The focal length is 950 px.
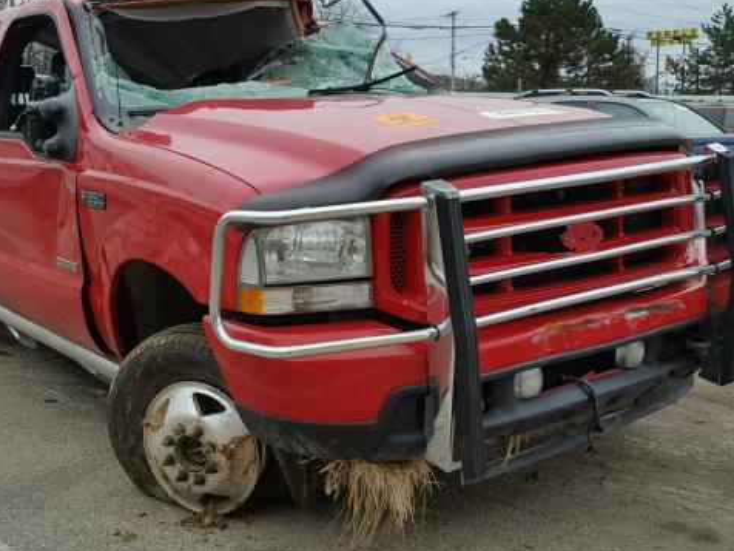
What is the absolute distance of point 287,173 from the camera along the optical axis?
113 inches

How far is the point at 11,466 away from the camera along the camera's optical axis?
394 cm

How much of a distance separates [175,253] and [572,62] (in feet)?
144

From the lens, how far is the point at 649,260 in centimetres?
336

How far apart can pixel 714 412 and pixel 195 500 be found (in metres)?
2.73

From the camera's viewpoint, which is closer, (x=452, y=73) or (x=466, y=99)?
(x=466, y=99)

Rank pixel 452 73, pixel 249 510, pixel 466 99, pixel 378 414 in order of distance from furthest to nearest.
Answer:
pixel 452 73
pixel 466 99
pixel 249 510
pixel 378 414

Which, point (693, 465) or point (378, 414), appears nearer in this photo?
point (378, 414)

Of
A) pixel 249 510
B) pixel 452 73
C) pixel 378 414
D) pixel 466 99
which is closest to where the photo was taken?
pixel 378 414

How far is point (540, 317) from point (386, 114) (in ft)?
3.12

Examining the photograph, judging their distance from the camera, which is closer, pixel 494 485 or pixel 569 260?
pixel 569 260

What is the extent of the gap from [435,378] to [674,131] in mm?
1409

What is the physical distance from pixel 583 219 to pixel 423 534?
122 centimetres

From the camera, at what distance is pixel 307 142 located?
9.91 ft

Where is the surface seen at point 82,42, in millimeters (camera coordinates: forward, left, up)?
(3982, 1210, 991)

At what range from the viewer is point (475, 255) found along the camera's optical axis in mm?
2865

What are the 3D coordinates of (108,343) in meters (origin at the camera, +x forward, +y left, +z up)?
(3.87, 1.06, -0.28)

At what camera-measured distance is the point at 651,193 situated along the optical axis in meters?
3.30

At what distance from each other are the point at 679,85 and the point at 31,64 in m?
60.2

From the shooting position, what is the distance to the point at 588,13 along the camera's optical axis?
145ft

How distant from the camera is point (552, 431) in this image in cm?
302

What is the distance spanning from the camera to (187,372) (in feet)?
10.5

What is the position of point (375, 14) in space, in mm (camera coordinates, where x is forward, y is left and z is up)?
(4929, -44, 1352)
